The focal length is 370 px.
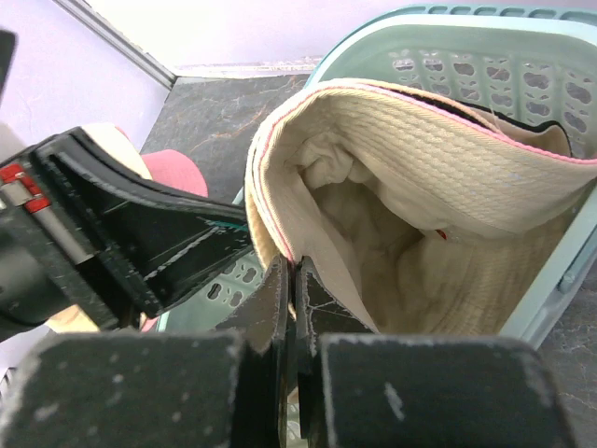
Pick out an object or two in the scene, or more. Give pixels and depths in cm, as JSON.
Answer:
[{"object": "beige hat", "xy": [420, 159], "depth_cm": 15.8}, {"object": "pink hat", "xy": [178, 172], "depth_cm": 42.6}]

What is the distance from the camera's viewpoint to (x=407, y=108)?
136 millimetres

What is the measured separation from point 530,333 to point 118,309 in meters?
0.192

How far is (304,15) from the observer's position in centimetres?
44.8

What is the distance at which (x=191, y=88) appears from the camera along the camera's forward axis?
753 millimetres

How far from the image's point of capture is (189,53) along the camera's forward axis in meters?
0.708

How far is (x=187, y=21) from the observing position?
23.35 inches

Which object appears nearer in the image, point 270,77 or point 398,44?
point 398,44

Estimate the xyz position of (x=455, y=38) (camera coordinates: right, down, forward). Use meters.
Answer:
(0.095, -0.113, 0.219)

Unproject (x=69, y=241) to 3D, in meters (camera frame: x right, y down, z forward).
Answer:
(-0.100, 0.007, 0.157)

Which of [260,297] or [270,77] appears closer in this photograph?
[260,297]

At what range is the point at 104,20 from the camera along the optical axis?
0.730 metres

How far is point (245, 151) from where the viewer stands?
0.564 meters

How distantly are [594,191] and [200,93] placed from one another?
2.283ft

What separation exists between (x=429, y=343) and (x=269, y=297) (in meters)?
0.069

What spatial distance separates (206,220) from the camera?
0.198 m

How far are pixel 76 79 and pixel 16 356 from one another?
59.2 cm
